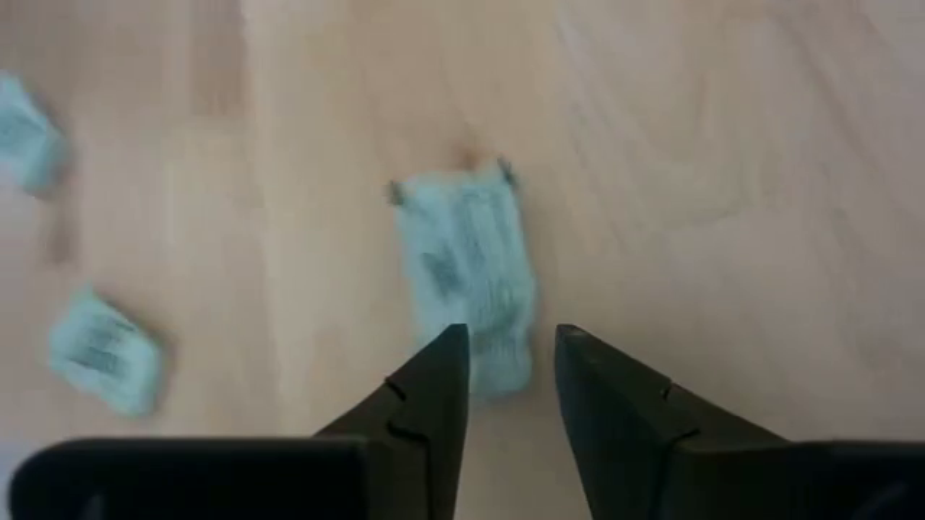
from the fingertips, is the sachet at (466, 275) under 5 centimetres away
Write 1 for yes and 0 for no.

1

